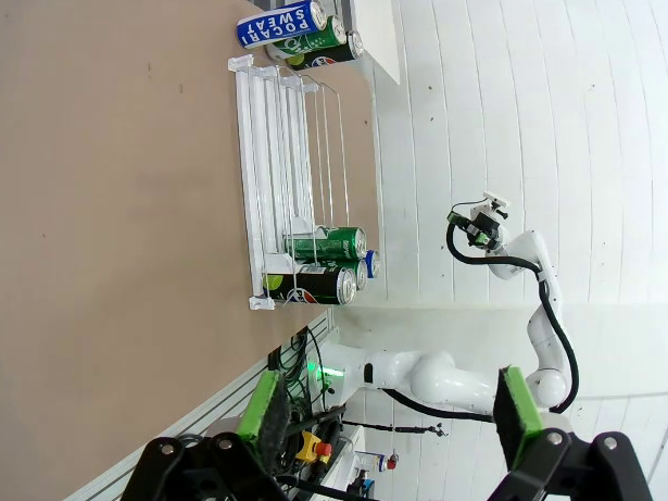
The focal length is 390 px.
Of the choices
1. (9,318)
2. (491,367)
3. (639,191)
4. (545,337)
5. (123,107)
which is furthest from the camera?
(491,367)

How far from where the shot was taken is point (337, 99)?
900 mm

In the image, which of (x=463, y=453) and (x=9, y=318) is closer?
(x=9, y=318)

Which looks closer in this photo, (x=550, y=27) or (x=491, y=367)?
(x=550, y=27)

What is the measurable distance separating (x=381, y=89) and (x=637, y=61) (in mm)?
1464

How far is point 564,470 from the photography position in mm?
84

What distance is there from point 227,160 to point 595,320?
6.634 feet

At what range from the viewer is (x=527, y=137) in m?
1.769

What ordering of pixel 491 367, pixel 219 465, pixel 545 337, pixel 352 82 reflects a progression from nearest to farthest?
pixel 219 465 → pixel 545 337 → pixel 352 82 → pixel 491 367

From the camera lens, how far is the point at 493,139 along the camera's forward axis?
1.847 metres

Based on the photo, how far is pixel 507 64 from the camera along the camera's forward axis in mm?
1737

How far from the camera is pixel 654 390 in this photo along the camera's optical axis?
1621 millimetres

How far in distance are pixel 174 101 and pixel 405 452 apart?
7.885 ft

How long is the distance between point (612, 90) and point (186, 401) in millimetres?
2184

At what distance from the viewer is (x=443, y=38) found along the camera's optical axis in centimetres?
184.9

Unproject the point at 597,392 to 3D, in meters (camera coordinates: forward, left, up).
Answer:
(1.779, -1.502, -0.805)

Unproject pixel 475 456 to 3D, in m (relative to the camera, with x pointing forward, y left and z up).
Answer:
(2.048, -0.855, -1.245)

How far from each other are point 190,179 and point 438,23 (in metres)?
1.937

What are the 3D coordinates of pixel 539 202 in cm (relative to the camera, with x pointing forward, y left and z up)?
(180.0, -103.9, 24.4)

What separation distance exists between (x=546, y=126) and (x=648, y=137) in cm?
59.0

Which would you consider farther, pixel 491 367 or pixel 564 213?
pixel 491 367

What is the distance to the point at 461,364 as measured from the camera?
6.852 ft

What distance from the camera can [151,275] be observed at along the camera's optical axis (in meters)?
0.408
